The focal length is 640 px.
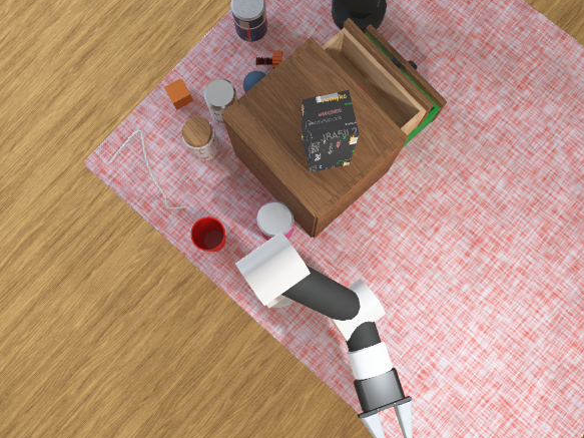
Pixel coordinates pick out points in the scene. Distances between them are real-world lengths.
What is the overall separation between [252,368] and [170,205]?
931 mm

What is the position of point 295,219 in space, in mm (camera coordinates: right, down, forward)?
(6, 0, 1381)

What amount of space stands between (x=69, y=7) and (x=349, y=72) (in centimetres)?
150.6

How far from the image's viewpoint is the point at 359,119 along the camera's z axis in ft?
3.791

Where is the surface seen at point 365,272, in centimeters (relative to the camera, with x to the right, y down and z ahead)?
(15.7, 11.4, 137.5)

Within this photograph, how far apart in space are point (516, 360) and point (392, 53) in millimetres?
689

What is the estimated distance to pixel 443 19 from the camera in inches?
57.82

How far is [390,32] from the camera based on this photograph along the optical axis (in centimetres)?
146.4

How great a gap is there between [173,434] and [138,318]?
0.402 m

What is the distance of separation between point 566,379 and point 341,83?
0.772 metres

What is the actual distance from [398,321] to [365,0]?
2.198 feet

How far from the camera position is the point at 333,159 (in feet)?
3.548

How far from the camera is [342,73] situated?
117.0 cm

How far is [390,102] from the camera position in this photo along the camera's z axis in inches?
50.58

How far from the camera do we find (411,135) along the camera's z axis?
134.2 centimetres

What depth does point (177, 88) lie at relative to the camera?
1.400 m

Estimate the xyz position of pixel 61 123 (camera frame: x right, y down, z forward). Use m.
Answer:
(-0.828, -0.342, 2.298)

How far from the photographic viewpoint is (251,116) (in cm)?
115.8
